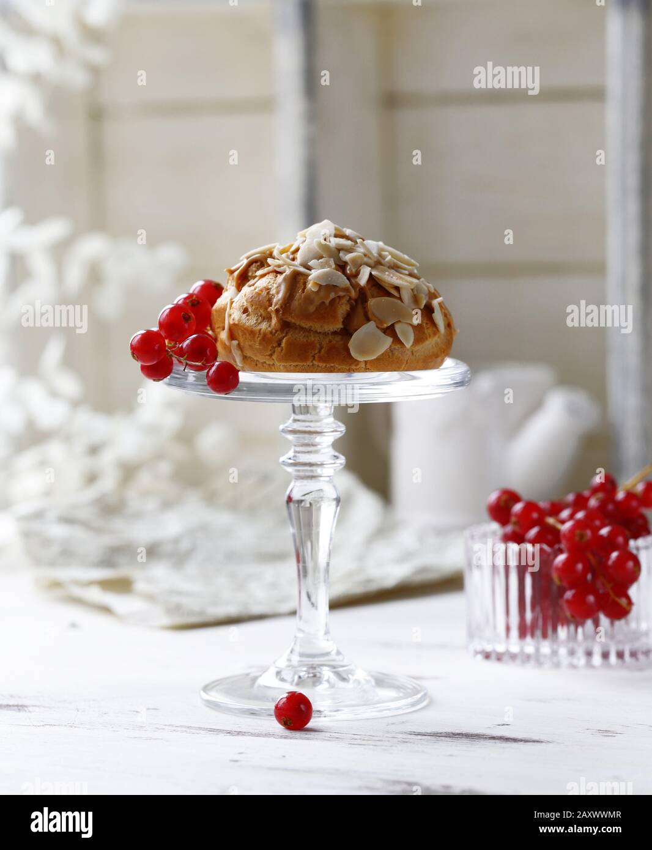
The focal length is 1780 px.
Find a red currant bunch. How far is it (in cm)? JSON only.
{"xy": [185, 341], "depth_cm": 50.6}
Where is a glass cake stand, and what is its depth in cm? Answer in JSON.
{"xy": [316, 539], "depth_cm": 53.2}
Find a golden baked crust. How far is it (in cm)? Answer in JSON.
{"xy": [324, 317], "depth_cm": 49.4}
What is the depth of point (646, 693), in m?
0.549
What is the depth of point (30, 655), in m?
0.602
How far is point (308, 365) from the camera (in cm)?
49.5
